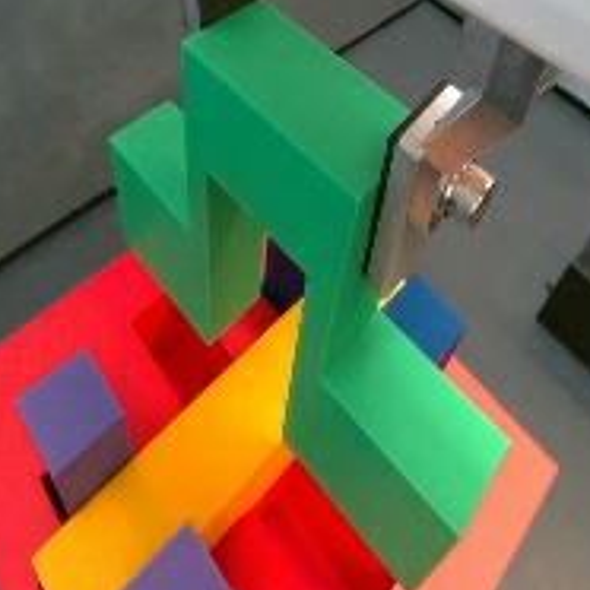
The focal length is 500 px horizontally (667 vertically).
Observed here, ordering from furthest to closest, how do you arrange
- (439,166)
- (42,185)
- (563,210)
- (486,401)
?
(563,210) → (42,185) → (486,401) → (439,166)

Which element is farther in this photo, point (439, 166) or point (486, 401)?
point (486, 401)

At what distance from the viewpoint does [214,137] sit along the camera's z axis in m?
0.140

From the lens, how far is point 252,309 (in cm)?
28.5

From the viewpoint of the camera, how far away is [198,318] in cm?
19.9

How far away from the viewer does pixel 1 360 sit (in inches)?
9.75

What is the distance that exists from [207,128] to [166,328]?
180 mm

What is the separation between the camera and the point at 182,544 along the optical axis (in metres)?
0.166

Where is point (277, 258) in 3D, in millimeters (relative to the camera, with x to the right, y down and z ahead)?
(-10, -15, 267)

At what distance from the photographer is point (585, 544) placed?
0.999 feet

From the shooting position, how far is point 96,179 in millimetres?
371

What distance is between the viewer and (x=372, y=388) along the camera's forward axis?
0.154 meters

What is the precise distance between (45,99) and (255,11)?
26.5cm

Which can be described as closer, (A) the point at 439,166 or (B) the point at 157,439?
(A) the point at 439,166

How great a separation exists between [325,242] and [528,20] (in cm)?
6.5

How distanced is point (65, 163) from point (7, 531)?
0.703ft

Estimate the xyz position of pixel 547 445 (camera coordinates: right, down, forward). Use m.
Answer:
(0.164, 0.074, 0.333)

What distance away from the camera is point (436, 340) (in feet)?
0.730

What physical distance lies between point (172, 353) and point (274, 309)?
0.075 metres

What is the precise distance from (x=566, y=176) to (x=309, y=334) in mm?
420

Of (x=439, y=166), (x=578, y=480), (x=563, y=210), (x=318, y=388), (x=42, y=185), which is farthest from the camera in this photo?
(x=563, y=210)

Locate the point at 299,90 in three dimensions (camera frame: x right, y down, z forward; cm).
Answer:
(0.1, -4.0, 12.8)

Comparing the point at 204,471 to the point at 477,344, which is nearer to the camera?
the point at 204,471
